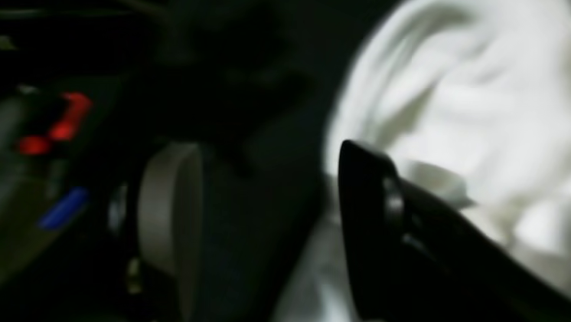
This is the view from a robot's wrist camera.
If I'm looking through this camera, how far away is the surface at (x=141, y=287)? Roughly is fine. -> 8 centimetres
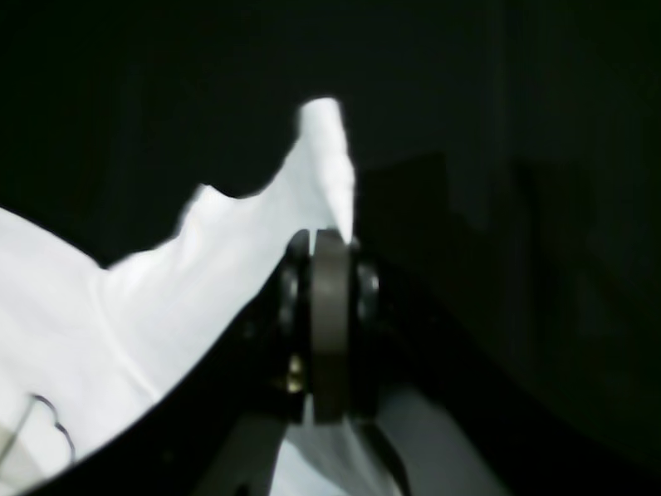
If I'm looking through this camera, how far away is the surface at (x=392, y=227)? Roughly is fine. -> 22 centimetres
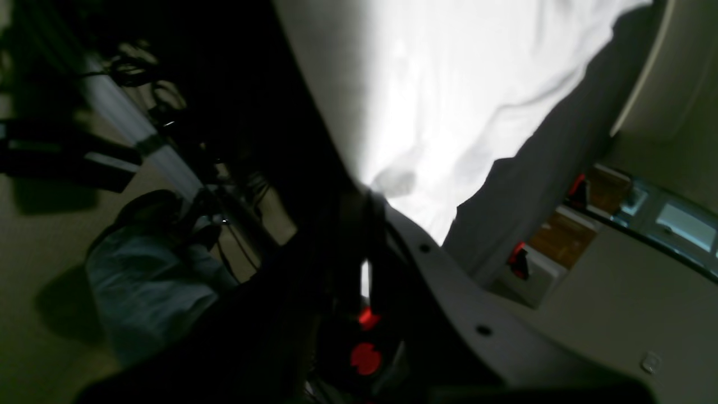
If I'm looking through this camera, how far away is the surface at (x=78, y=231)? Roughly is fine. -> 72 centimetres
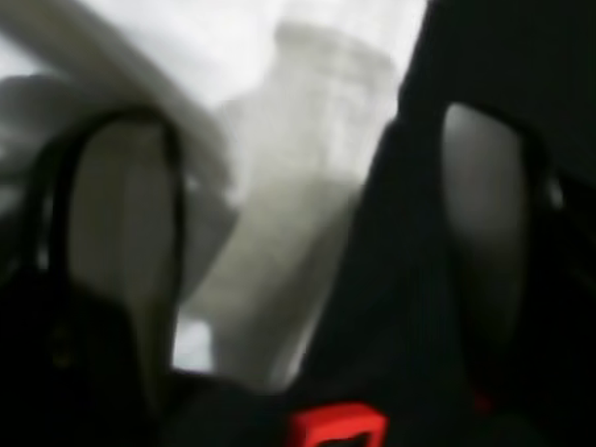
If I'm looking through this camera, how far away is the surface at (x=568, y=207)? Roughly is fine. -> 8 centimetres
